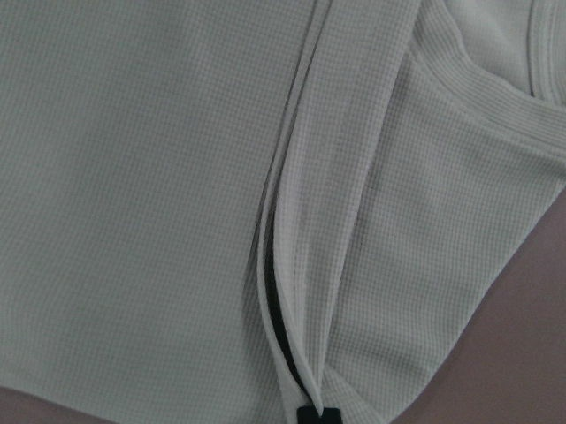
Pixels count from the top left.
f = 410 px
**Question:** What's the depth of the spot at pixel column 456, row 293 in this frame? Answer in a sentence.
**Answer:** The estimated depth of the spot at pixel column 456, row 293 from the camera is 193 millimeters.

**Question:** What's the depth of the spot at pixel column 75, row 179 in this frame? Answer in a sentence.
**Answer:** The estimated depth of the spot at pixel column 75, row 179 from the camera is 171 millimeters.

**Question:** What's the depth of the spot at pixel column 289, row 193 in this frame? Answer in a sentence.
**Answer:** The estimated depth of the spot at pixel column 289, row 193 from the camera is 176 millimeters.

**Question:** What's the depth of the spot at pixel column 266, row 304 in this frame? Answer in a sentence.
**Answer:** The estimated depth of the spot at pixel column 266, row 304 from the camera is 178 millimeters.

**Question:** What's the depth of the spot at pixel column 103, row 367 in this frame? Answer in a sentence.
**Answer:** The estimated depth of the spot at pixel column 103, row 367 from the camera is 175 millimeters.

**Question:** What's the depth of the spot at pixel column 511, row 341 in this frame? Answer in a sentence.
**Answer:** The estimated depth of the spot at pixel column 511, row 341 from the camera is 199 millimeters.

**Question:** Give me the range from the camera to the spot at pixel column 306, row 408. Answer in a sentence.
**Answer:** The photo places the spot at pixel column 306, row 408 at a depth of 168 millimeters.

